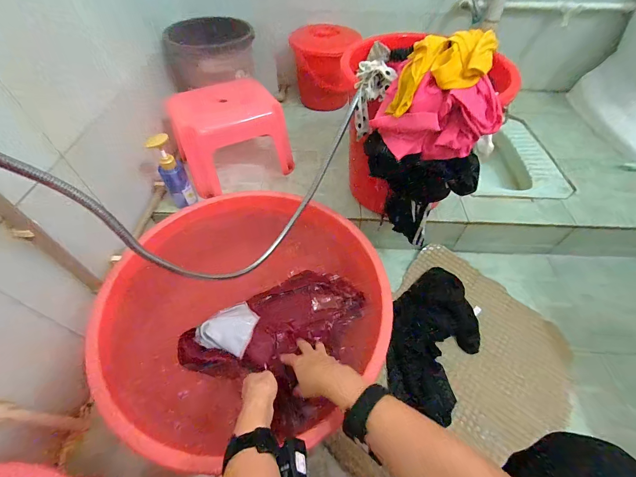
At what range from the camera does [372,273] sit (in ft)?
2.11

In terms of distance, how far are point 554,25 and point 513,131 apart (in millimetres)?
386

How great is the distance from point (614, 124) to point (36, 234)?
66.35 inches

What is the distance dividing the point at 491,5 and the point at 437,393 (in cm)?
121.0

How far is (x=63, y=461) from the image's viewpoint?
22.15 inches

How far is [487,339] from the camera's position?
28.56 inches

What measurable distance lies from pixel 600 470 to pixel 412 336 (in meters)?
0.45

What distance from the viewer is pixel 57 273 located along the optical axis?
540mm

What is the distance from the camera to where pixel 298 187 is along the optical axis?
87.0 cm

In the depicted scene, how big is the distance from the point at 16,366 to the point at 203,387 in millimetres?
296

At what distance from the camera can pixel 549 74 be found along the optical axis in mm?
1122

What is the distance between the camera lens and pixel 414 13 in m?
1.06

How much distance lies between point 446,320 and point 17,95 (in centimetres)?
95.8

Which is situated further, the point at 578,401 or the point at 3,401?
the point at 578,401

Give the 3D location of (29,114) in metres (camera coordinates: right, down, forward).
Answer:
(-0.472, -0.203, 0.483)

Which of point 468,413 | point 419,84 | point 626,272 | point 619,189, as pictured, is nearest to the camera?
point 419,84

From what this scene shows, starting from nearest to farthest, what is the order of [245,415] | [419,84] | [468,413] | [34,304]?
[245,415]
[419,84]
[34,304]
[468,413]

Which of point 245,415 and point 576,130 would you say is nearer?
point 245,415

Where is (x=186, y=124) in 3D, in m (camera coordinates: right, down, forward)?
(-0.337, -0.293, 0.758)

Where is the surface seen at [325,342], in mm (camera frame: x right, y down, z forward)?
(14, 208, 588)

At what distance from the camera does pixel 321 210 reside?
2.308 ft

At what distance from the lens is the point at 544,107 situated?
1.17 meters
